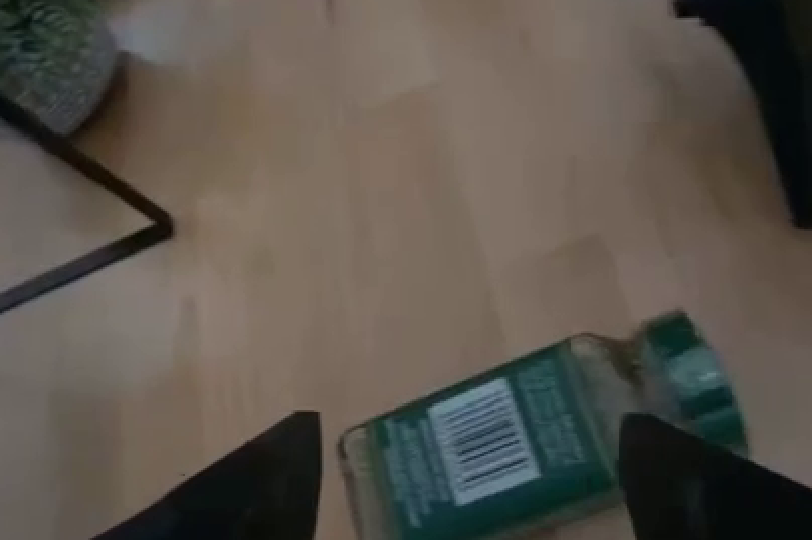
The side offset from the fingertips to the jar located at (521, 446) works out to 17mm right.
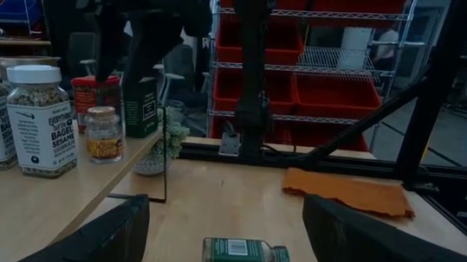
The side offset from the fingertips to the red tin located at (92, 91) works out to 161mm left.
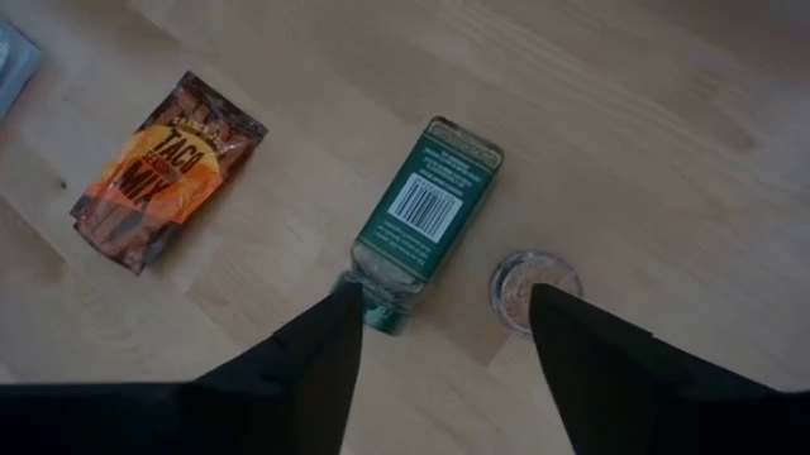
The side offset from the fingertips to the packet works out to 171mm left.
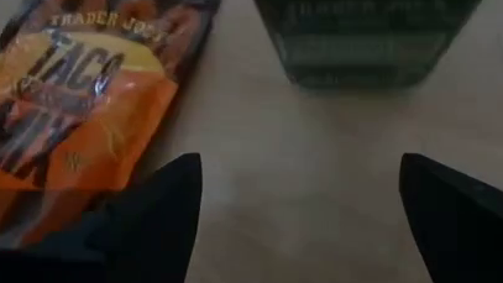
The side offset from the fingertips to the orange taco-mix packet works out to 84mm left.
